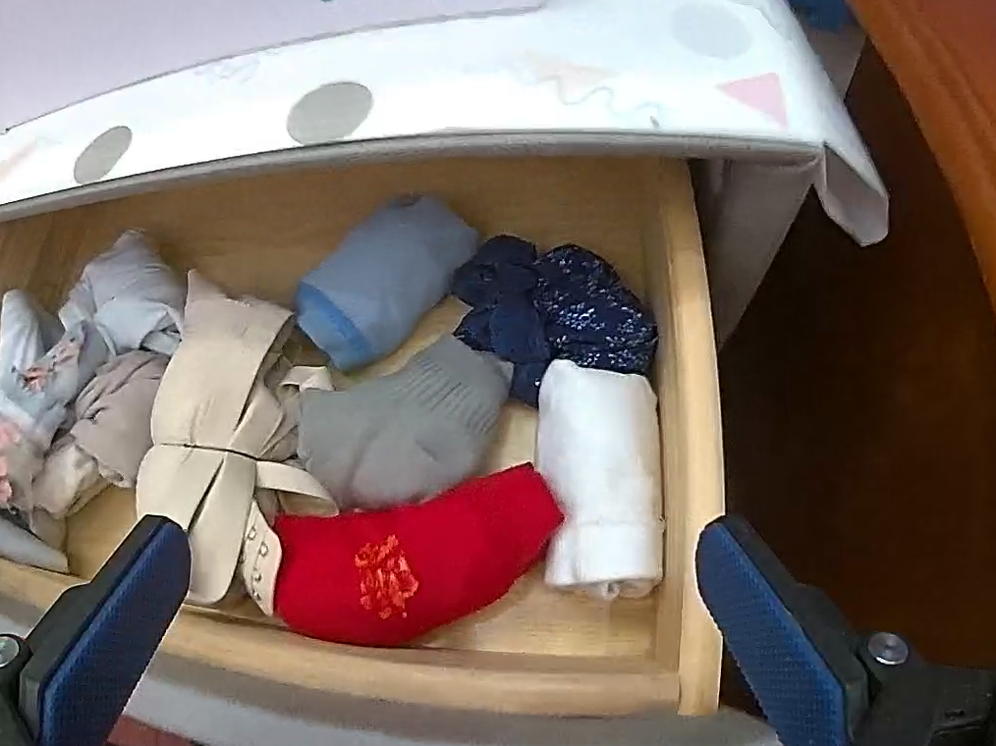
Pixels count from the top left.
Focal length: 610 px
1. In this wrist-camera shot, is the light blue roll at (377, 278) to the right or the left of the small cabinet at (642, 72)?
left
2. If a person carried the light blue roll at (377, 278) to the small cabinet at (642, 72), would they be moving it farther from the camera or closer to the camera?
closer
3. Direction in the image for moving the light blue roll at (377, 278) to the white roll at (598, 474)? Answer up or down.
down
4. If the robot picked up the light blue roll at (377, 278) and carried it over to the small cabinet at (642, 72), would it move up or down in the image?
up
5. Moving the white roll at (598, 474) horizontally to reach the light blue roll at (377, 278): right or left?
left
